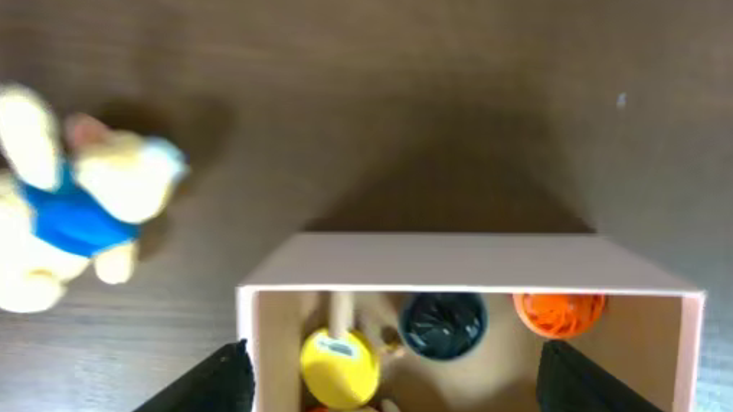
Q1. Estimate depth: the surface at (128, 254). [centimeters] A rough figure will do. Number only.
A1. 29

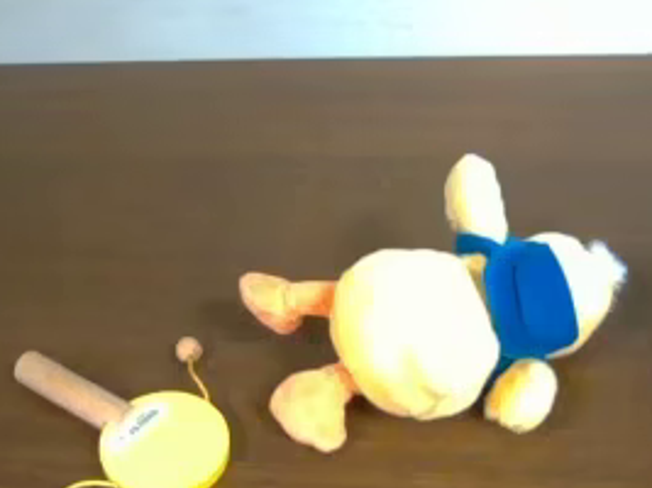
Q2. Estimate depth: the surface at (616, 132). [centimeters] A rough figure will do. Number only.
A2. 50

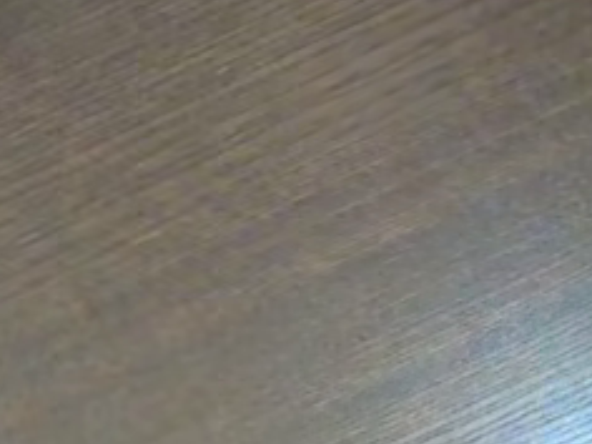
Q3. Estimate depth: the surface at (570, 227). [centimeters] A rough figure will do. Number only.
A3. 27

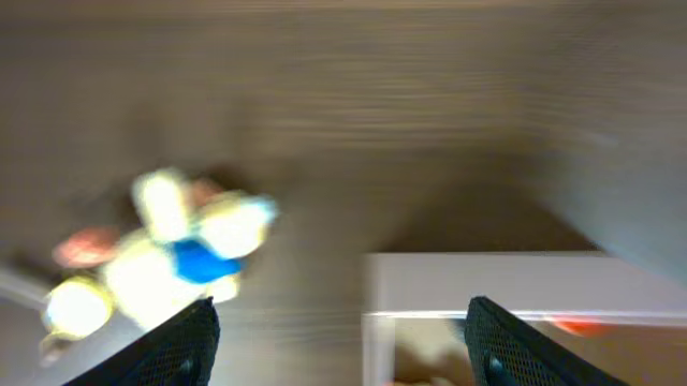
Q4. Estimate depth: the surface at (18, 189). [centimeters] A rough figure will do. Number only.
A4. 30

